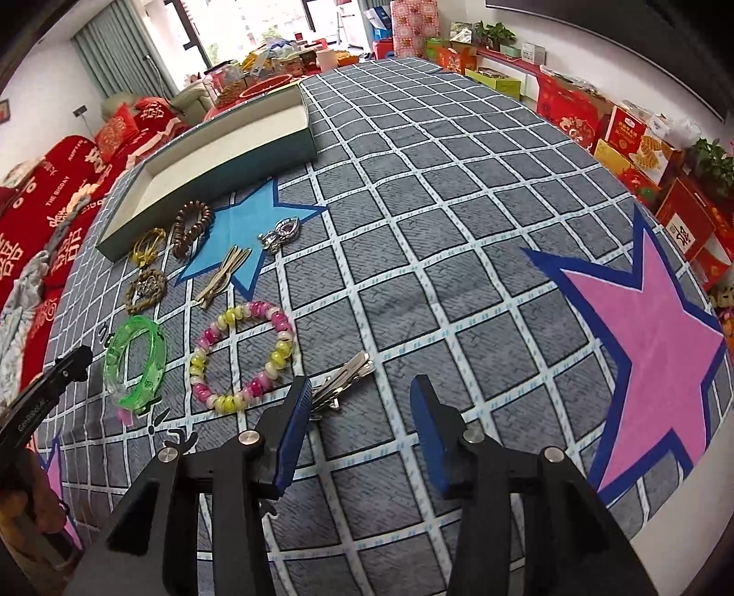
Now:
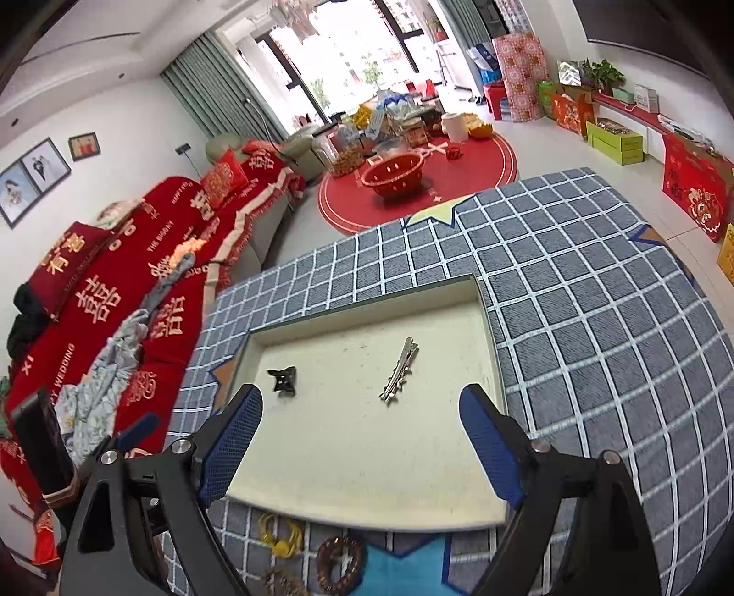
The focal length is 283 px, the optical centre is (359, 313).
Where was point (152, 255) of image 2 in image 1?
[50, 208]
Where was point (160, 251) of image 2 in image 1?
[57, 204]
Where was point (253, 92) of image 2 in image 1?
[152, 52]
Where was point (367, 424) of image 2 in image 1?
[220, 162]
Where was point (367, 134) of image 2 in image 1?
[251, 73]
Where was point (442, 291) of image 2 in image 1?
[276, 99]
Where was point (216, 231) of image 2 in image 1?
[109, 175]
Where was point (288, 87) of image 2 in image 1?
[185, 47]
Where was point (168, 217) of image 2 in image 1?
[64, 173]
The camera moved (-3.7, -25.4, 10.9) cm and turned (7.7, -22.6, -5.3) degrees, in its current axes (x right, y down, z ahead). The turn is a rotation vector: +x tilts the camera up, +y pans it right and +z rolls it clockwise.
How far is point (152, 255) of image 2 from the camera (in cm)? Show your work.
Same point in image 1: (50, 208)
Lens distortion: too large to triangulate
Estimated depth: about 138.8 cm
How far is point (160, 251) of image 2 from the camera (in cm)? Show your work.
Same point in image 1: (57, 204)
Lens distortion: too large to triangulate
Estimated depth: about 144.1 cm
